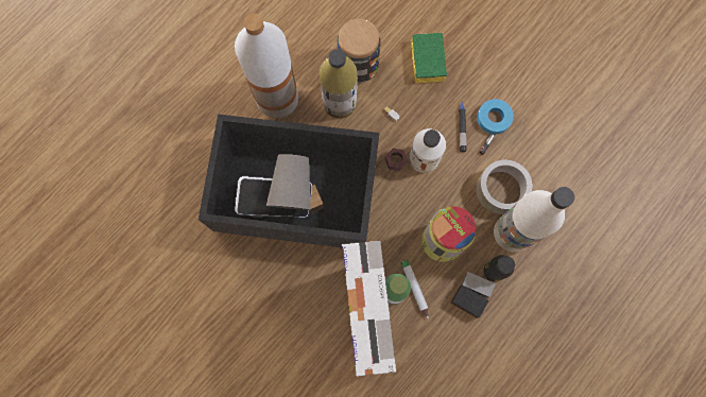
Along the viewing direction, how far away is the sponge at x=428, y=57?
126 cm.
If I'm looking through this camera, how far away is the cup at x=290, y=183?
108 cm.
From the camera's viewpoint, is the surface at x=360, y=170 closer in than the bottle at x=532, y=219?
No.
I'd like the distance from the camera to the surface at x=339, y=218.
121 cm.
How far back from the lens is the surface at x=275, y=147?
125 cm.
